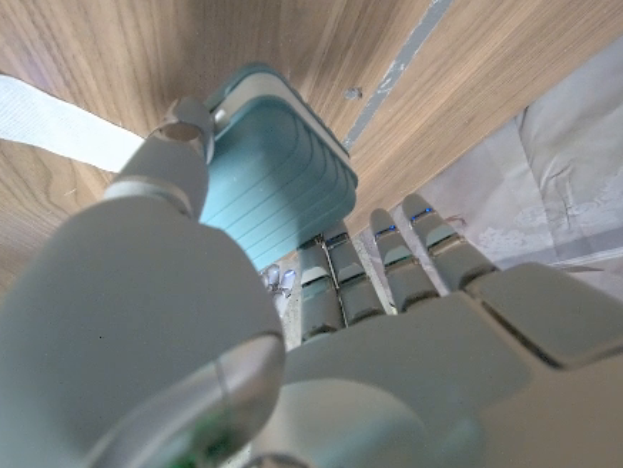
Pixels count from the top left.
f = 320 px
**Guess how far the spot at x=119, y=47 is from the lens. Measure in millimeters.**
Around 185 millimeters.

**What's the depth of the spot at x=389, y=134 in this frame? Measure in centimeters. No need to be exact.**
Around 38 centimeters.

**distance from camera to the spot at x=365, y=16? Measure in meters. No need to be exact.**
Around 0.21 meters.

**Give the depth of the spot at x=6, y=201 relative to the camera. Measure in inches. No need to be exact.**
Around 11 inches.

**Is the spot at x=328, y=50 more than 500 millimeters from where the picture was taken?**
No.

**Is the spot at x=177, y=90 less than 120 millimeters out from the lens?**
No.

